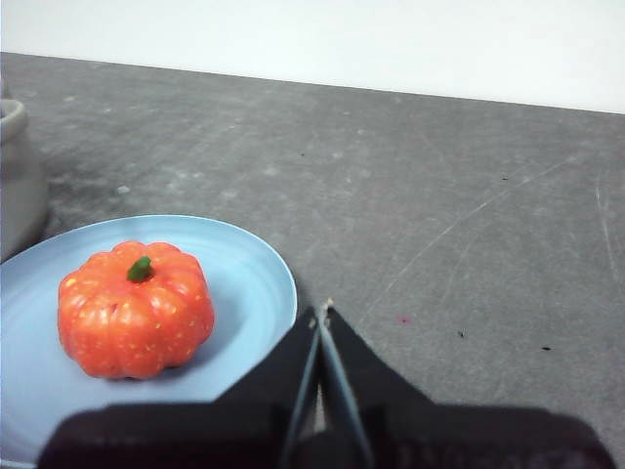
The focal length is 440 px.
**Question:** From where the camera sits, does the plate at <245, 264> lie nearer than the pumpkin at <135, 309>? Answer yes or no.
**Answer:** no

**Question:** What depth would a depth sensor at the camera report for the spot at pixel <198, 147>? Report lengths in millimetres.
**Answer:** 511 mm

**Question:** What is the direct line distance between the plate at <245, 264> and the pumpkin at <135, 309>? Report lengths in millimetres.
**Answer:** 112 mm

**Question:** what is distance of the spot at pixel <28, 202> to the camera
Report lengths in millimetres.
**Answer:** 304 mm

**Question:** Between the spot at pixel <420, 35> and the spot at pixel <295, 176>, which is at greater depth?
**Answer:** the spot at pixel <420, 35>

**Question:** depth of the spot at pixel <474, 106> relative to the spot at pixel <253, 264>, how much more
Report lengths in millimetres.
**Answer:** 353 mm

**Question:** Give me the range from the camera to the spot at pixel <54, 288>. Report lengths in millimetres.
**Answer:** 299 mm

